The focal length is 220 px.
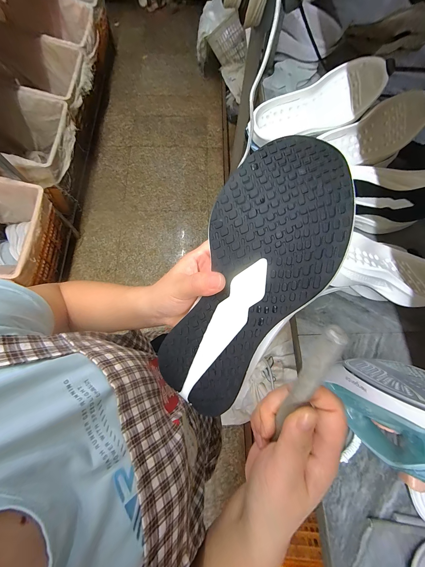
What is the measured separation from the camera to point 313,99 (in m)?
0.477

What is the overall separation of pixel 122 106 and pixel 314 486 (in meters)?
2.628

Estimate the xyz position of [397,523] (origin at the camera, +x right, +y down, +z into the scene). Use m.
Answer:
(0.282, 0.366, 0.340)

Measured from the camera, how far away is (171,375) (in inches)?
9.17

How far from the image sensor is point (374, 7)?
0.918 metres

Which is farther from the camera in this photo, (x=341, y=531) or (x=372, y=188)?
(x=372, y=188)

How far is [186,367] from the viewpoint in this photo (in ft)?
0.721

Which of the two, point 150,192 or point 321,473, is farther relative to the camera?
point 150,192

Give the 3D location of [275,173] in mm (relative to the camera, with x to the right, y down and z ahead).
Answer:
(53, -93, 189)

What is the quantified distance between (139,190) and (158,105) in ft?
3.186

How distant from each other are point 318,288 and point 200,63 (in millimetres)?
2784

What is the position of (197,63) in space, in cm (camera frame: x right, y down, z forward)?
(-14.2, -204.4, 207.5)

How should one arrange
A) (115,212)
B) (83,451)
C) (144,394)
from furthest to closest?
(115,212) → (144,394) → (83,451)

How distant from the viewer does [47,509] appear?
14.2 centimetres

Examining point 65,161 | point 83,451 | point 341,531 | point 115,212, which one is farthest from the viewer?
point 115,212

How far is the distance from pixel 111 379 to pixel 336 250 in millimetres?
225

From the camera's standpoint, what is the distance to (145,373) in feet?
0.841

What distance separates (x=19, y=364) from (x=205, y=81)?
8.652ft

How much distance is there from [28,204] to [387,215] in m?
1.483

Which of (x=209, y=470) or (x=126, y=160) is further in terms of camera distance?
(x=126, y=160)

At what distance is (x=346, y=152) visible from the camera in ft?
1.587

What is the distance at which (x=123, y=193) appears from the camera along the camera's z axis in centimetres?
167.6

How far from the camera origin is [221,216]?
0.640 ft
